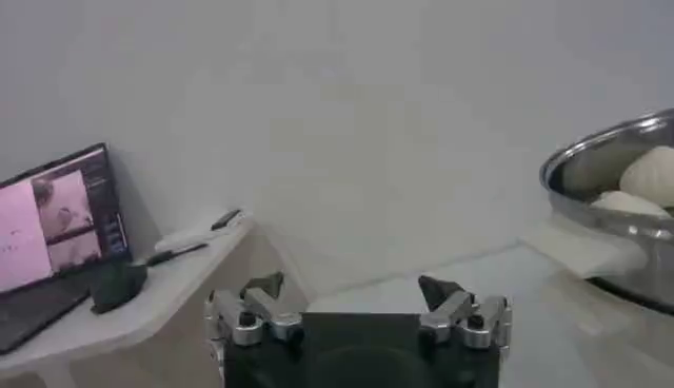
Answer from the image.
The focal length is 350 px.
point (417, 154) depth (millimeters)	639
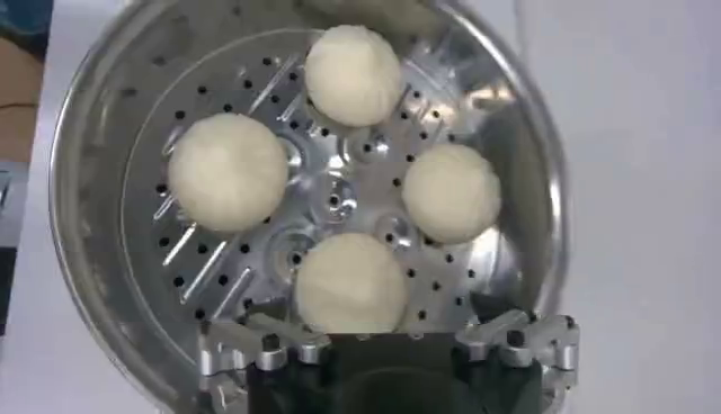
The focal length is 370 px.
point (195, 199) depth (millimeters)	216
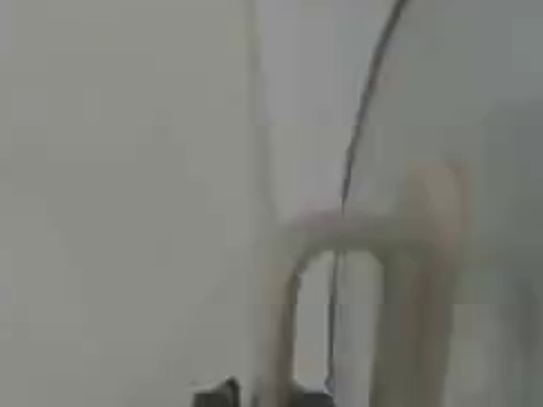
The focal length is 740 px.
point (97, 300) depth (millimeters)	546
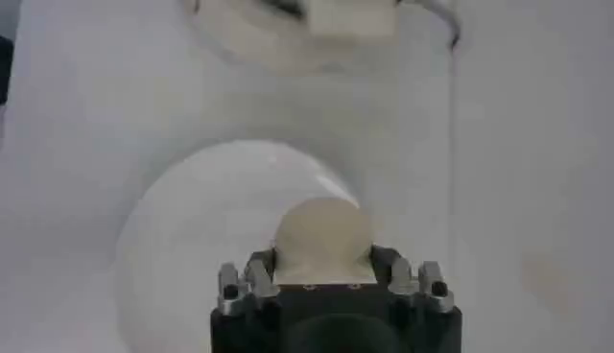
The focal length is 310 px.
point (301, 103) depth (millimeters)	436
